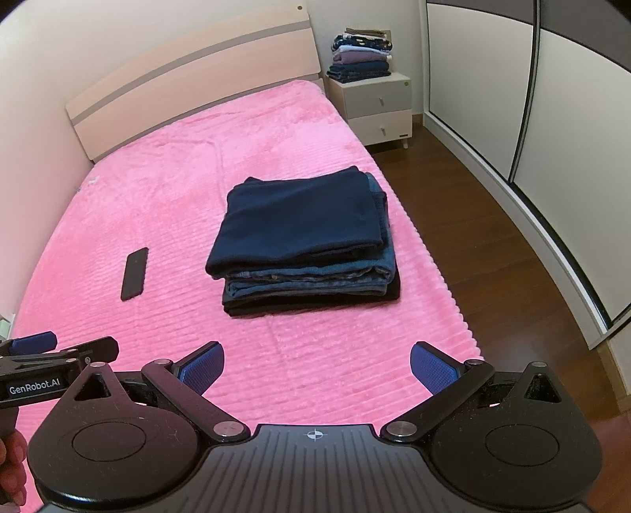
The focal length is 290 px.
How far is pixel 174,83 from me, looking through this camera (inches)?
52.2 inches or so.
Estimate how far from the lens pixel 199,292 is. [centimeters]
Looks like 66.5 centimeters.
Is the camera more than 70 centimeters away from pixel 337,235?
No.
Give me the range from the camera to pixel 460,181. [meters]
Depth: 1.659 meters.
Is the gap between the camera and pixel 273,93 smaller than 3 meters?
Yes.
